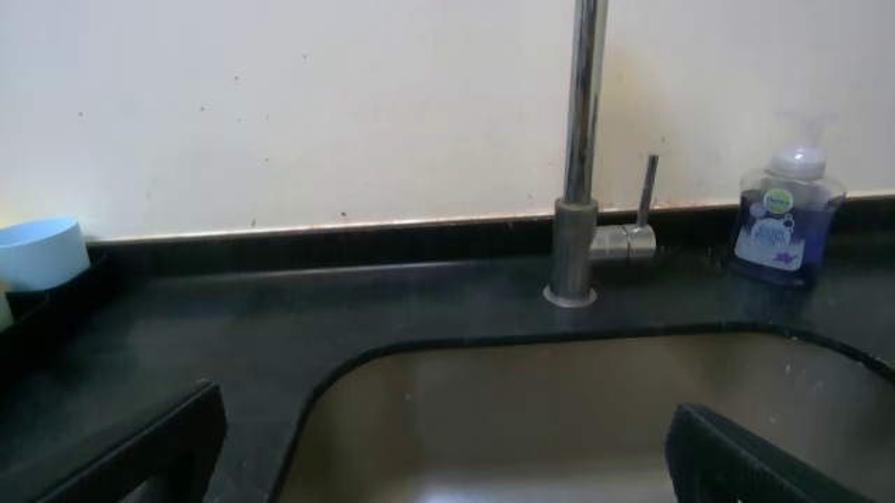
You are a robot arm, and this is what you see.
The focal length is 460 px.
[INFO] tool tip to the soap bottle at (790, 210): 44.4 centimetres.
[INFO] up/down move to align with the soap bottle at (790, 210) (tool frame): Down by 8.0 centimetres.
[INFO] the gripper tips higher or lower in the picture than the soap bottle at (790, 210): Lower.
